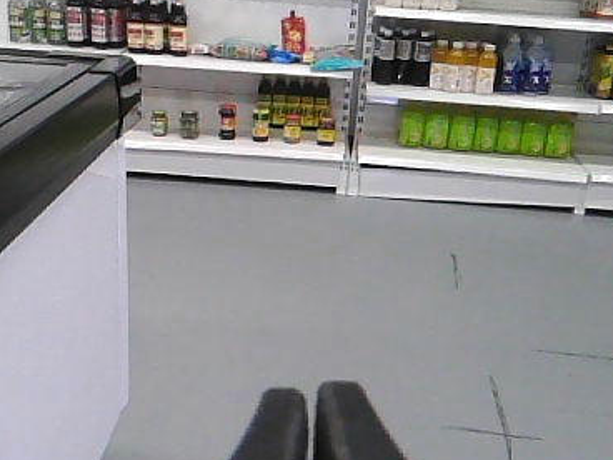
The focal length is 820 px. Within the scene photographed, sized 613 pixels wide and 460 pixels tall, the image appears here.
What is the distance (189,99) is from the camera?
11.391ft

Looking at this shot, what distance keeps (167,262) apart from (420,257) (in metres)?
0.807

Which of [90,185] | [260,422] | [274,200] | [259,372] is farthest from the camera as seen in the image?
[274,200]

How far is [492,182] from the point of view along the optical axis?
3.165m

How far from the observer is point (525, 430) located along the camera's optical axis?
5.806 feet

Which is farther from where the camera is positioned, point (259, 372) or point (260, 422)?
point (259, 372)

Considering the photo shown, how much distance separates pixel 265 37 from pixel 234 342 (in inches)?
68.63

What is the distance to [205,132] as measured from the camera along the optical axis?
11.025 ft

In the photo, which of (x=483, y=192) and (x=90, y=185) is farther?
(x=483, y=192)

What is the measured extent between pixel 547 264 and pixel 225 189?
4.046 ft

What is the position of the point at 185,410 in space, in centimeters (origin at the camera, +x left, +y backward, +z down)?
(25.7, -175.6, 38.6)

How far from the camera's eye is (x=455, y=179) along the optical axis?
124.82 inches

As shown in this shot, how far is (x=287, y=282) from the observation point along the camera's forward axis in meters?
2.407

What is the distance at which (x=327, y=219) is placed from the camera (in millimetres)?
2947

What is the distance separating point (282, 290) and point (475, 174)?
1139 mm

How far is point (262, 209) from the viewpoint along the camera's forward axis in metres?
2.998

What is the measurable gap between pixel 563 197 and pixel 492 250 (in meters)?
0.595

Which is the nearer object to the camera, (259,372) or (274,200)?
(259,372)

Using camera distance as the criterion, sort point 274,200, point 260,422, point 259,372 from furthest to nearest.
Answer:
point 274,200 → point 259,372 → point 260,422

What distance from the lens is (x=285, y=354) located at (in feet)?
6.612

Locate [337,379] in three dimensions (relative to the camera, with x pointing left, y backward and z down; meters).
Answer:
(-0.072, -1.918, 0.349)

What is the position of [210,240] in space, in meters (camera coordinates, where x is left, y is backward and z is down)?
(0.312, -2.683, 0.036)

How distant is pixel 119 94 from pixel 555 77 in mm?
2751
